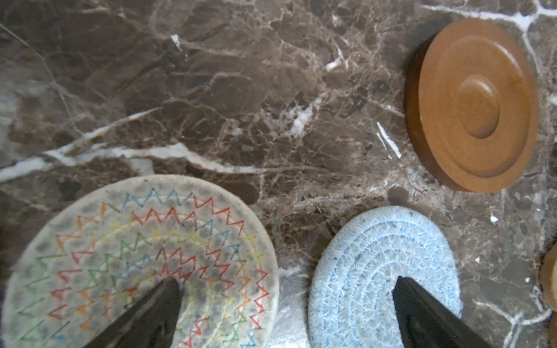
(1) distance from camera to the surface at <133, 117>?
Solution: about 0.103m
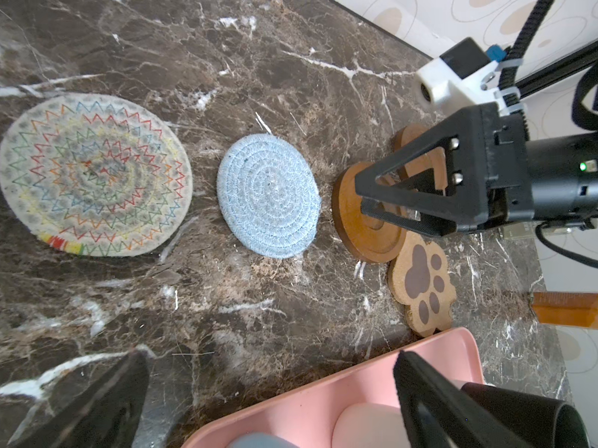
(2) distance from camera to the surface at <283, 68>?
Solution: about 0.269m
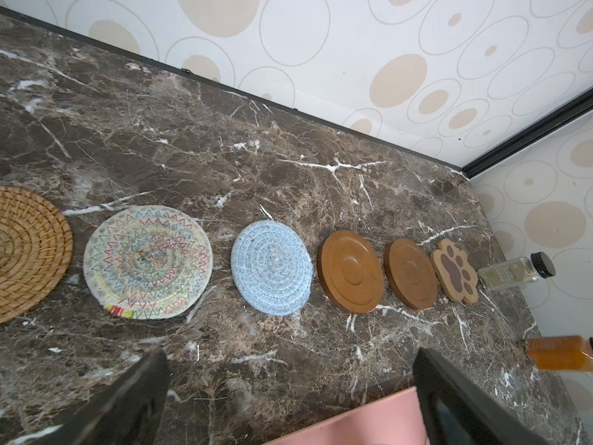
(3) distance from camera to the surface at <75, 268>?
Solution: about 0.208m
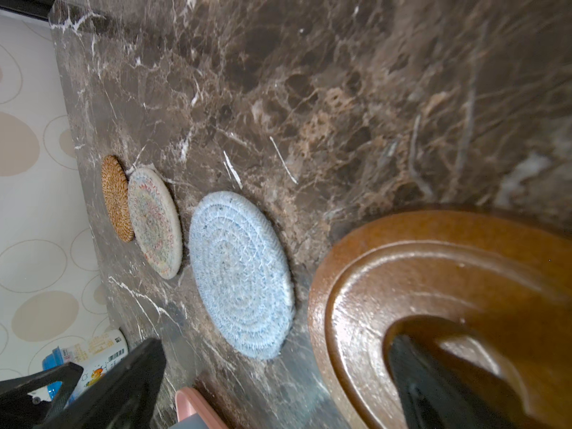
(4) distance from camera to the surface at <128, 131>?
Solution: about 0.247m
